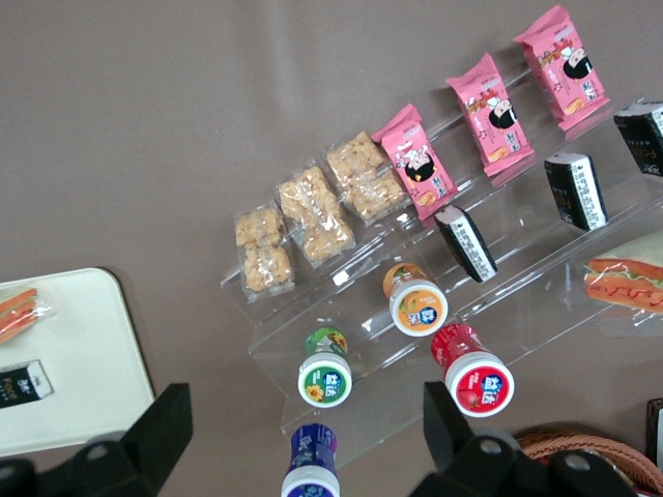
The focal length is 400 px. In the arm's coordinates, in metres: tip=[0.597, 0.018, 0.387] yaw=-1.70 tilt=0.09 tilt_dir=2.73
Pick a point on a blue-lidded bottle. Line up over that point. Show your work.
Blue-lidded bottle: pixel (309, 460)
Spot straight below the gripper: (335, 234)
Error right in the image ≈ -0.026 m
Error up in the image ≈ -0.196 m
Image right, in the arm's axes = (cos(yaw), sin(yaw)) = (cos(-1.70), sin(-1.70)) = (-0.129, -0.992)
Image up, in the arm's axes = (-sin(yaw), cos(yaw)) = (0.992, -0.129)
Move = error right × image right + error up × image up = -0.026 × (-0.129, -0.992) + (-0.196) × (0.992, -0.129) = (-0.191, 0.051) m
Target = tip + move = (0.597, 0.018) + (-0.191, 0.051) = (0.406, 0.069) m
Distance to move = √((-0.191)² + 0.051²) = 0.198 m
Already lined up (within 0.02 m)? 0.198 ≥ 0.02, so no
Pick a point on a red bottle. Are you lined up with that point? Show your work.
Red bottle: pixel (476, 376)
Spot straight below the gripper: (335, 234)
Error right in the image ≈ 0.121 m
Error up in the image ≈ -0.093 m
Image right, in the arm's axes = (cos(yaw), sin(yaw)) = (cos(-1.70), sin(-1.70)) = (-0.129, -0.992)
Image up, in the arm's axes = (-sin(yaw), cos(yaw)) = (0.992, -0.129)
Move = error right × image right + error up × image up = 0.121 × (-0.129, -0.992) + (-0.093) × (0.992, -0.129) = (-0.108, -0.108) m
Target = tip + move = (0.597, 0.018) + (-0.108, -0.108) = (0.489, -0.090) m
Distance to move = √((-0.108)² + (-0.108)²) = 0.153 m
Lined up (within 0.02 m)? 0.153 ≥ 0.02, so no
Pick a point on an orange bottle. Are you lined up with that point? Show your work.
Orange bottle: pixel (416, 302)
Spot straight below the gripper: (335, 234)
Error right in the image ≈ 0.080 m
Error up in the image ≈ -0.050 m
Image right, in the arm's axes = (cos(yaw), sin(yaw)) = (cos(-1.70), sin(-1.70)) = (-0.129, -0.992)
Image up, in the arm's axes = (-sin(yaw), cos(yaw)) = (0.992, -0.129)
Move = error right × image right + error up × image up = 0.080 × (-0.129, -0.992) + (-0.050) × (0.992, -0.129) = (-0.060, -0.073) m
Target = tip + move = (0.597, 0.018) + (-0.060, -0.073) = (0.537, -0.055) m
Distance to move = √((-0.060)² + (-0.073)²) = 0.094 m
Lined up (within 0.02 m)? 0.094 ≥ 0.02, so no
